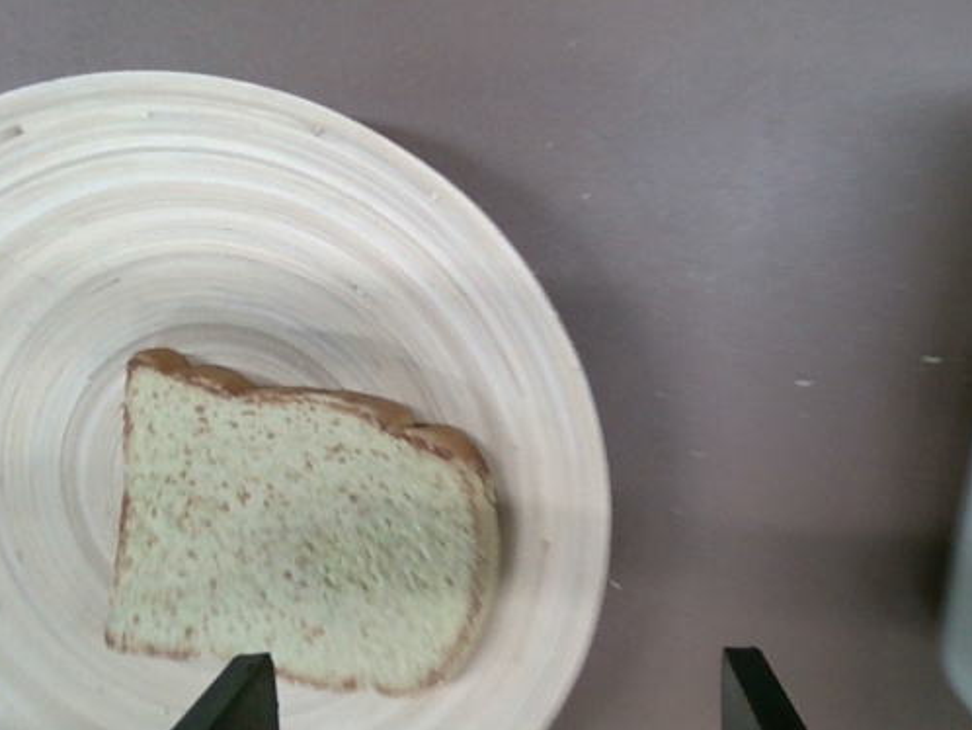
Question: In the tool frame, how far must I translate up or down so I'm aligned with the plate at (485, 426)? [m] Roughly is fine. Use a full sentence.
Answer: The TCP, moving up or down in the gripper frame to center on the plate at (485, 426), needs to go 0.03 m up.

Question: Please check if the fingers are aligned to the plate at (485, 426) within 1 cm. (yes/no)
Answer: no

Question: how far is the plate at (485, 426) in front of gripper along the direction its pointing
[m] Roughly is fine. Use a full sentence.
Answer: Along where the gripper points, the separation between its tips and the plate at (485, 426) is 0.11 m.

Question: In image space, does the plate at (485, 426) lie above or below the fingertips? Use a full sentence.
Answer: The plate at (485, 426) appears above the fingertips in the photo.

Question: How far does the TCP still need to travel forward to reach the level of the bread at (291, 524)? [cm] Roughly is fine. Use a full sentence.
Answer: The gripper's remaining advance to be level with the bread at (291, 524) is 11 cm.

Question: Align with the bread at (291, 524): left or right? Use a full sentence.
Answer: The bread at (291, 524) lies to the gripper's left.

